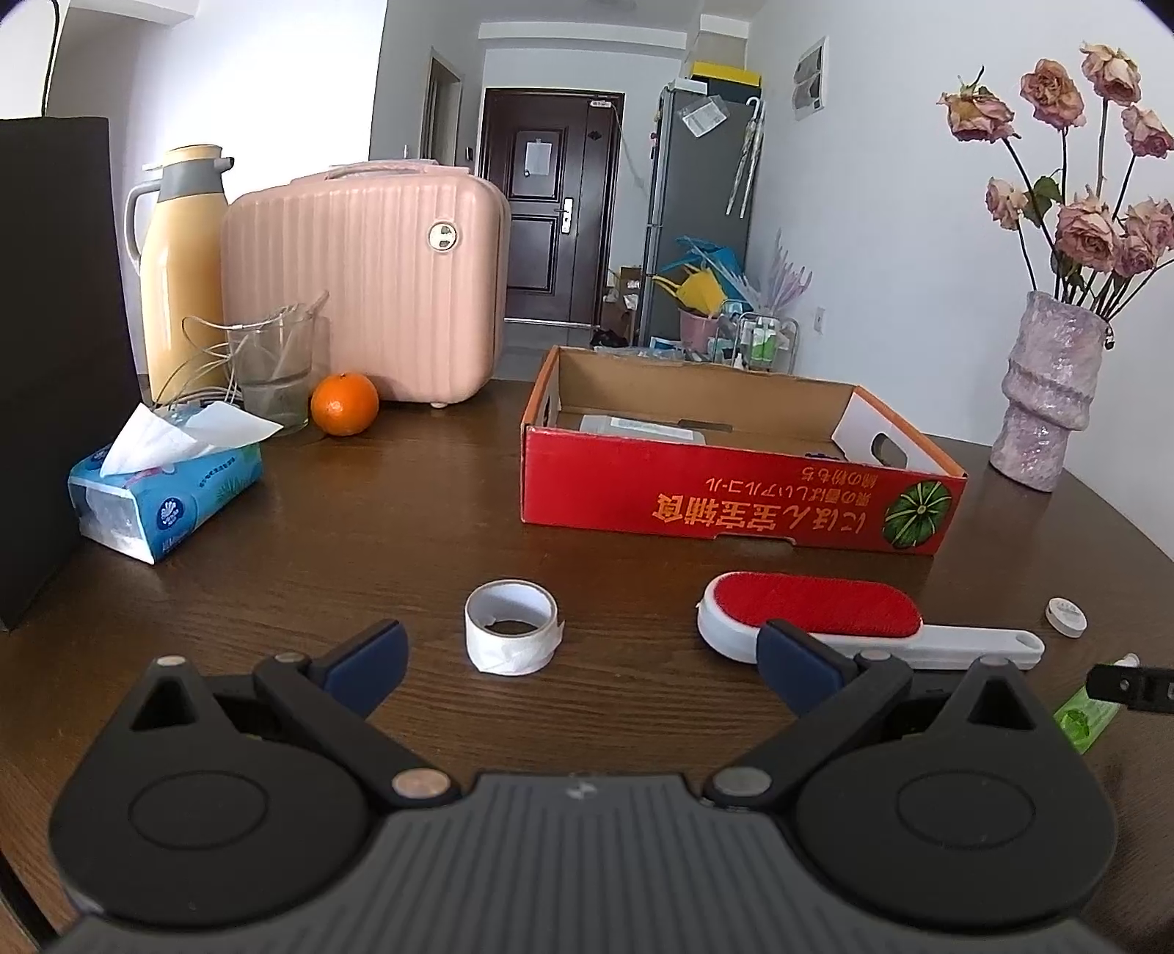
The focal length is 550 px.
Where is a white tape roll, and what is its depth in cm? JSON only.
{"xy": [515, 601], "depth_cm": 27.1}
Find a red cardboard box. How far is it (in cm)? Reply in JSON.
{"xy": [789, 459], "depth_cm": 33.1}
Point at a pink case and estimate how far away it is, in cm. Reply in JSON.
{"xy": [405, 243], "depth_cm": 44.8}
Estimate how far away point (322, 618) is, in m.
0.263
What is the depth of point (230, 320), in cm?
47.1
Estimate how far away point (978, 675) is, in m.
0.076
